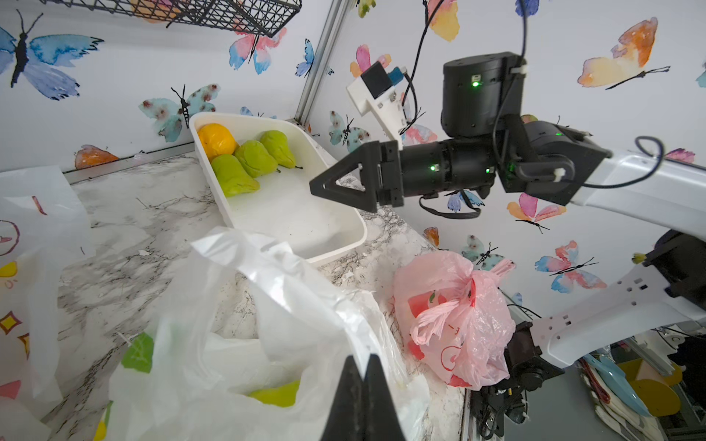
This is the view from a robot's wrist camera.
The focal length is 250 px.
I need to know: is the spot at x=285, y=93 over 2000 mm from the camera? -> nope
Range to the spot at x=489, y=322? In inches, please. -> 16.3 in
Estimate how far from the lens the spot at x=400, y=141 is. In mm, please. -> 266 mm
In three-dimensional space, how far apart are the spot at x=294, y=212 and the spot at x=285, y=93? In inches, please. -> 14.3 in
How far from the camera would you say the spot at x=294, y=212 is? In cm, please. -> 53.3 cm
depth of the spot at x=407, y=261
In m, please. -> 0.632 m
